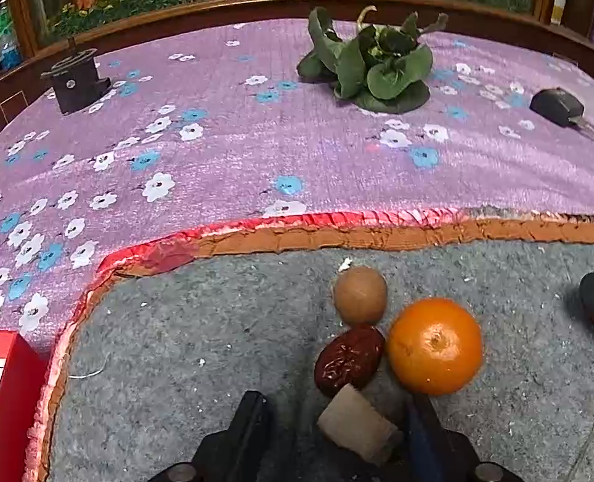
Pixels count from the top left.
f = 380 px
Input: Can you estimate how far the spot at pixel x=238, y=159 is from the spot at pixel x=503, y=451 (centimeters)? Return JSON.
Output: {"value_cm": 22.4}
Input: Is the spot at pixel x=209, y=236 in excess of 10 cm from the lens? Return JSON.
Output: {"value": true}
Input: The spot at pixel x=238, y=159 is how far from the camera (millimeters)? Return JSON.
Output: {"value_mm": 251}
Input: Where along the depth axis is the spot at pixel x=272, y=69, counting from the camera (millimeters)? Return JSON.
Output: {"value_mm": 386}
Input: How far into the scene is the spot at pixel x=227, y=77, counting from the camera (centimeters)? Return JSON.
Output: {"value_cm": 38.0}
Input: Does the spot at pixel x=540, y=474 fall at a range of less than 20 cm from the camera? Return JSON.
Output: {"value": true}
